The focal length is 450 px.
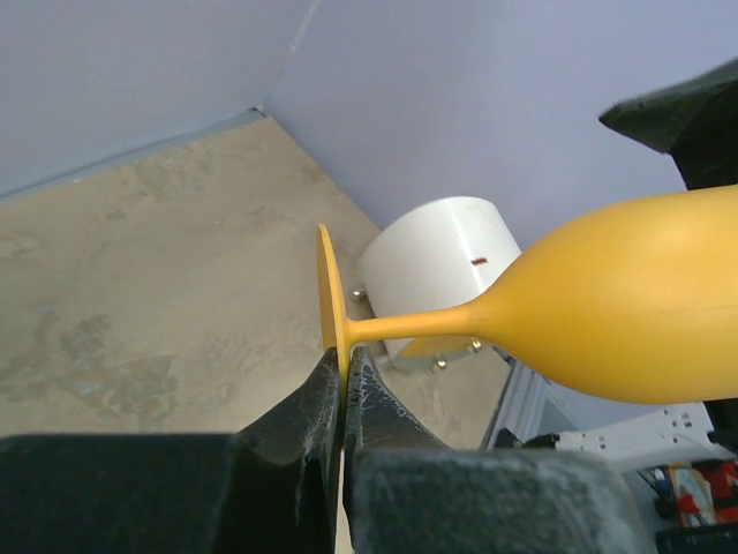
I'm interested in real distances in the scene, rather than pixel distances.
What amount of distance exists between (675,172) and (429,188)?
15.51 inches

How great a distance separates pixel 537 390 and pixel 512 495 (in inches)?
38.03

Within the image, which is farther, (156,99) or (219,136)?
(219,136)

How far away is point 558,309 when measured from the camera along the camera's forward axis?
0.502 feet

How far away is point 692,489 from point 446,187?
0.80m

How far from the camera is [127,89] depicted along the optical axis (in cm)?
58.1

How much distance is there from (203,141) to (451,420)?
0.63 metres

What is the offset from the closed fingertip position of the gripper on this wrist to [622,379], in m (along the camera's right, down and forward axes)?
(0.093, 0.009, 0.005)

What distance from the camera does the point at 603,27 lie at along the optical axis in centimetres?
61.7

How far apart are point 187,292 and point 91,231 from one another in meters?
0.14

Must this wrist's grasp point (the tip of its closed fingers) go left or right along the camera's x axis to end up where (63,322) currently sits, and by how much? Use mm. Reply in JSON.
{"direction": "left", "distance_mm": 339}

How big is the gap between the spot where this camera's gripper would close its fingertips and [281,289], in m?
0.56

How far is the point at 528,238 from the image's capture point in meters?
0.81

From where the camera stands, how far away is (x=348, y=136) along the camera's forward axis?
2.876ft

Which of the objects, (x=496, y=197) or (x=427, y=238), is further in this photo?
(x=496, y=197)

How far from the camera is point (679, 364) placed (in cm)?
14.4

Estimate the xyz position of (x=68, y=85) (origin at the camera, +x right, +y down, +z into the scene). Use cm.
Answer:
(-34.7, -22.1, 50.2)

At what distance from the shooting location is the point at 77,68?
19.51 inches

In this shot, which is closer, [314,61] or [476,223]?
[476,223]

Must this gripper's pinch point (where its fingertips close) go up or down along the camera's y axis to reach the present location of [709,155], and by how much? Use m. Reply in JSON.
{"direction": "up", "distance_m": 0.095}

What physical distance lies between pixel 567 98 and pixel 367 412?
72.6cm

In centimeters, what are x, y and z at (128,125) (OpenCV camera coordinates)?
(-35.0, -22.1, 63.2)

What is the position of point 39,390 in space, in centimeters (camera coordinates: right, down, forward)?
(-34.1, 11.2, 45.2)

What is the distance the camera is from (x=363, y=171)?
0.90 meters

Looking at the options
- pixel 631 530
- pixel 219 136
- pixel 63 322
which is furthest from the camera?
pixel 219 136

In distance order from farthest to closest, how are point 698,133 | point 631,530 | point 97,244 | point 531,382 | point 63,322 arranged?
point 531,382
point 97,244
point 63,322
point 698,133
point 631,530

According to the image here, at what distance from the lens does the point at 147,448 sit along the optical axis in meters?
0.03
